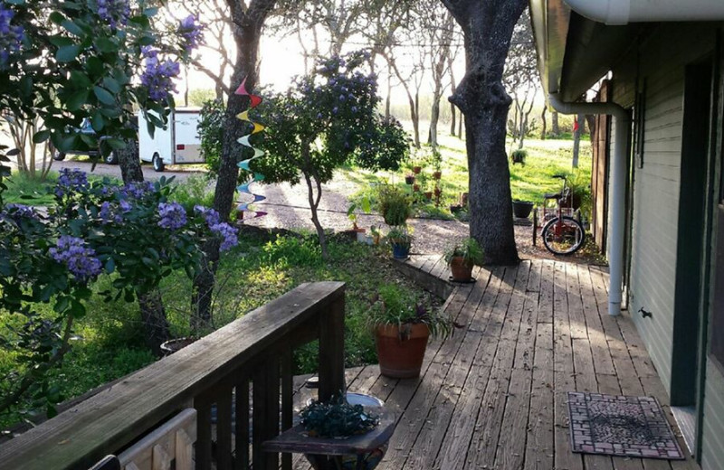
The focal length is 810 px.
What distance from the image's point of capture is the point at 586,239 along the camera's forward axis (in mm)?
12336

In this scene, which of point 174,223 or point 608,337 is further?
point 608,337

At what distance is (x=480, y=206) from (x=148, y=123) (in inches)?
318

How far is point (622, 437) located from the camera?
4270mm

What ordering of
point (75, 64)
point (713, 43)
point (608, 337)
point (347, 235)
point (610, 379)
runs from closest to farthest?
1. point (75, 64)
2. point (713, 43)
3. point (610, 379)
4. point (608, 337)
5. point (347, 235)

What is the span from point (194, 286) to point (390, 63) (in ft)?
83.2

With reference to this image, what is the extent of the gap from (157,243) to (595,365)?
4.05 meters

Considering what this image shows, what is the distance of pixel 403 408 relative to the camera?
4719 millimetres

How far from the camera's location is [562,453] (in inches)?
161

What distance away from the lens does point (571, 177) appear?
47.0 ft

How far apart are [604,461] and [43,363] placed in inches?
103

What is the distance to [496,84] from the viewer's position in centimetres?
965

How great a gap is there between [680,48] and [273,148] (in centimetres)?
743

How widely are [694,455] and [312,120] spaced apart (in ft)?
26.7

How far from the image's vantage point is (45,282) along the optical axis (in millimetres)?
2209

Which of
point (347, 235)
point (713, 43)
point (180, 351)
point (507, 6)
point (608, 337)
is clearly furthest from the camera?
point (347, 235)

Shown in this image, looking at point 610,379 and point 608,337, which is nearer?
point 610,379

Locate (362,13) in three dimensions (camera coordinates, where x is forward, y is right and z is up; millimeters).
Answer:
(23422, 13, 6388)

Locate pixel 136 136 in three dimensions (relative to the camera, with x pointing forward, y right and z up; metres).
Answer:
(2.06, -0.57, 0.25)

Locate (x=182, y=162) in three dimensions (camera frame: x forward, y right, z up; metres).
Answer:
(26.61, -5.87, 2.38)

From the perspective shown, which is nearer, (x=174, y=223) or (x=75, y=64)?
(x=75, y=64)

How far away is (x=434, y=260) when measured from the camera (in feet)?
33.4

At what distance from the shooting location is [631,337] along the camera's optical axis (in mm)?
6445
